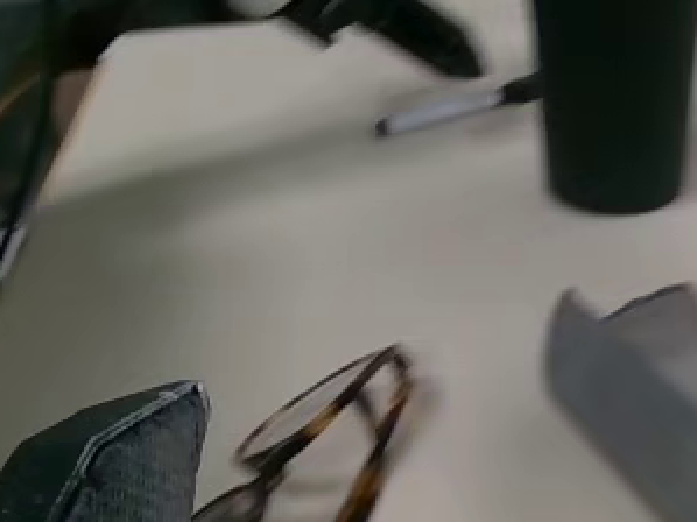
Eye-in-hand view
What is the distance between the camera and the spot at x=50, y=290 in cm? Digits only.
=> 38.2
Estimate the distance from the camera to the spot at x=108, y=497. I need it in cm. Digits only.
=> 7.3
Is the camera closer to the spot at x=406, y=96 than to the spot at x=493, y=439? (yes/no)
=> no
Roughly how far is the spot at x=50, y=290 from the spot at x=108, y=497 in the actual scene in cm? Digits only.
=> 32.4
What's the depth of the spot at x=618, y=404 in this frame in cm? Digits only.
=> 22.5
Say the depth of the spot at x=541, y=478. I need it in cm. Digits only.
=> 24.0
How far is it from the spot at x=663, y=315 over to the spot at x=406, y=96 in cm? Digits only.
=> 28.8
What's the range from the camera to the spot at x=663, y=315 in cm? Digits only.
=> 26.3
